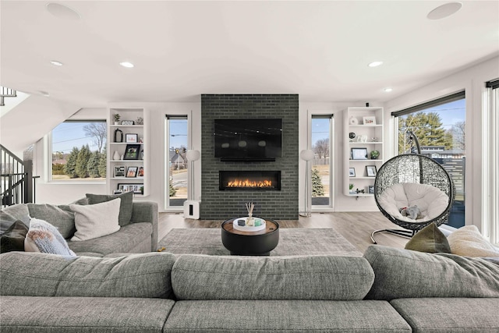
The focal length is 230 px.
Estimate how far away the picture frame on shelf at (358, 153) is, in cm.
536.3
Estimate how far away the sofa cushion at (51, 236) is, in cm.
120.9
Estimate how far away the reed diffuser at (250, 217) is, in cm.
286.5
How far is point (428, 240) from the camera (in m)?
1.166
